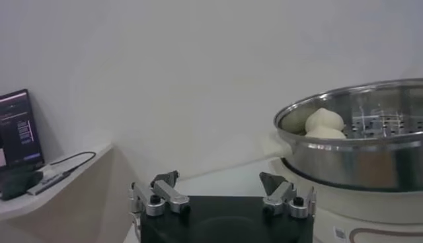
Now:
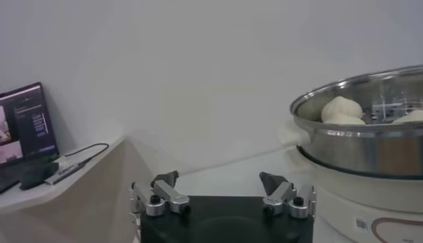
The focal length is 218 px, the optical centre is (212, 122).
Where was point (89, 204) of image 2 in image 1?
[75, 213]
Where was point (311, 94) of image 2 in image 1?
[295, 106]
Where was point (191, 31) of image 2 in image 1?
[180, 41]
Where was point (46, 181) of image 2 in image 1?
[28, 191]
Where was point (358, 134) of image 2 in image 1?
[337, 148]
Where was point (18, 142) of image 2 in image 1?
[1, 150]
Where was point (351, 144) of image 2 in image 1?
[331, 157]
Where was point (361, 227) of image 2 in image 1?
[340, 237]
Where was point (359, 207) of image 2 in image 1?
[338, 217]
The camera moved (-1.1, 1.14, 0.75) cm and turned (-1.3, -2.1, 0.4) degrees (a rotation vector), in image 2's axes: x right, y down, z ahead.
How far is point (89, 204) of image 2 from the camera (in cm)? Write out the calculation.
In image 1: (75, 213)
Lens distortion: small
Without the rotation = (75, 213) rotated by (1.3, 2.1, -0.4) degrees = (88, 206)
Shift in y = 206 - 204 = 2 px, too small to triangulate
Estimated depth ~ 84.9 cm
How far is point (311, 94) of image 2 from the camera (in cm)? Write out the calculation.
In image 1: (295, 106)
Lens distortion: small
Without the rotation = (295, 106) rotated by (1.3, 2.1, -0.4) degrees = (304, 100)
Shift in x = 304 - 311 = -7 px, too small to triangulate
Estimated depth ~ 47.2 cm
